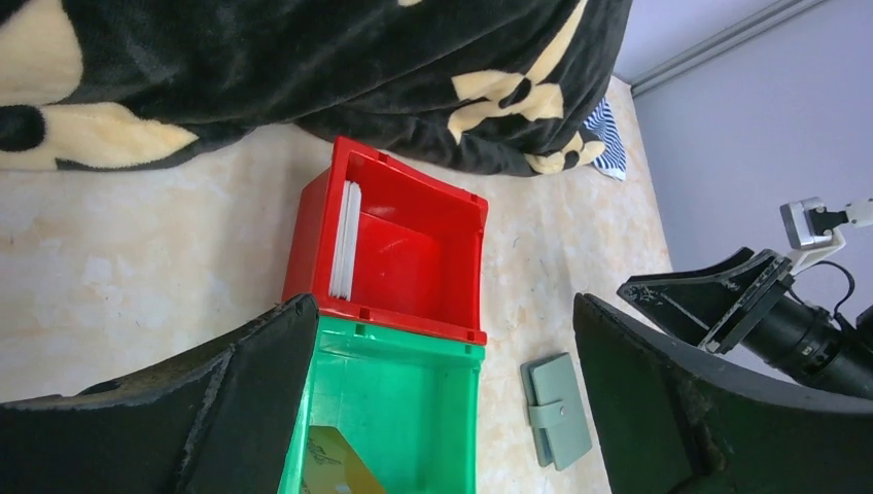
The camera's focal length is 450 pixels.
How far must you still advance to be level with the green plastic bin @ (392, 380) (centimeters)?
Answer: I'd say 7.0 cm.
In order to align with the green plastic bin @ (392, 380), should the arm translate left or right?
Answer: left
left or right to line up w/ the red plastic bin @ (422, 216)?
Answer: I'd say left.
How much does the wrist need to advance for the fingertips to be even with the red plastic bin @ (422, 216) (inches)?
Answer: Roughly 7.5 in ahead of the tips.
